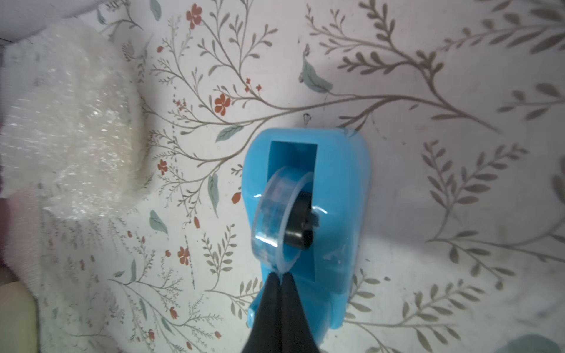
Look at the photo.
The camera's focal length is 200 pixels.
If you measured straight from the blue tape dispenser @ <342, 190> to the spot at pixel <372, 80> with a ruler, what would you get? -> 6.6cm.
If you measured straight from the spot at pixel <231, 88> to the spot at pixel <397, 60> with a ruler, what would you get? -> 10.8cm.
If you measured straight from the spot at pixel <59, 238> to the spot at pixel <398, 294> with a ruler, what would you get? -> 48.9cm.
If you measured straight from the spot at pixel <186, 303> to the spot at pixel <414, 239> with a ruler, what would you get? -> 19.6cm.
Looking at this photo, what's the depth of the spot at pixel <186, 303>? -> 18.5cm.
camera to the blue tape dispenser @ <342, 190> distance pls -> 7.4cm.
